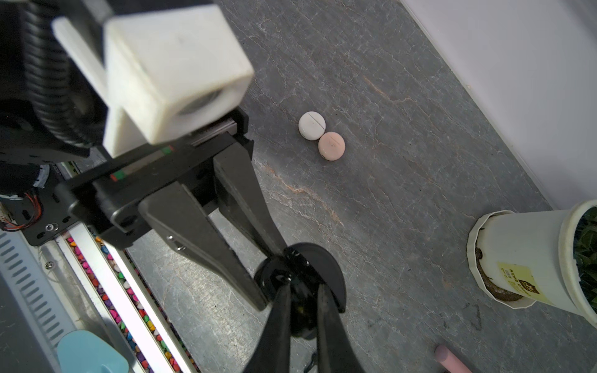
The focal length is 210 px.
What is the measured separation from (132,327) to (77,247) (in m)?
0.14

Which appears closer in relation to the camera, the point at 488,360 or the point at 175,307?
the point at 175,307

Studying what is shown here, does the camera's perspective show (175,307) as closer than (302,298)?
No

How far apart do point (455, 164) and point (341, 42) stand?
335 mm

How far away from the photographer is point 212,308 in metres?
0.32

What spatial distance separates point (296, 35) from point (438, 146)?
14.16 inches

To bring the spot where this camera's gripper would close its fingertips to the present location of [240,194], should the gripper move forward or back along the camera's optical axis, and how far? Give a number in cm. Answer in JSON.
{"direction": "forward", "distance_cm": 3.0}

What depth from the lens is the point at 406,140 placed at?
42.2 cm

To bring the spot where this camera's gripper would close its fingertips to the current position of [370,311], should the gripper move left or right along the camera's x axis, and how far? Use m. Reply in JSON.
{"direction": "right", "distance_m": 0.120}

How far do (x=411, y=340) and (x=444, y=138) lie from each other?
0.37m

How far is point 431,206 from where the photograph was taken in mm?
406

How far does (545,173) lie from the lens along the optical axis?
1.418ft

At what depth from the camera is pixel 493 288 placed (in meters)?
0.39

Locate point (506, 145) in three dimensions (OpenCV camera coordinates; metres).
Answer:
(0.456, -0.074, 0.461)

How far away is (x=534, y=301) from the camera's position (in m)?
0.38

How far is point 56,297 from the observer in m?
0.30

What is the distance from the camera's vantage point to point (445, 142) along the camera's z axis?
43.5cm

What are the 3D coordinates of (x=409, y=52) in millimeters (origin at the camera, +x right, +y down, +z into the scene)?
(241, -264, 460)

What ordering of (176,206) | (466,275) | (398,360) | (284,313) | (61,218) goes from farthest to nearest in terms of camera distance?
(466,275)
(398,360)
(61,218)
(176,206)
(284,313)

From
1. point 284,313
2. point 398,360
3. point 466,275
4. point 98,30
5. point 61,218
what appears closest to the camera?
point 98,30

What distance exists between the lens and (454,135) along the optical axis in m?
0.44

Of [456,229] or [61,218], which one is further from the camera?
[456,229]

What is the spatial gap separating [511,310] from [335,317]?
53.3cm

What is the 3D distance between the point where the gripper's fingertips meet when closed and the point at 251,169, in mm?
75

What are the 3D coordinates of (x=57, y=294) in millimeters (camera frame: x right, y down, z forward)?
(-345, 150, 298)

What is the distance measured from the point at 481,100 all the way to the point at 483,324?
1.406 ft

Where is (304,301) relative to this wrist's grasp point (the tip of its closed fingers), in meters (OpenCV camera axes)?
(0.002, 0.009, 0.015)
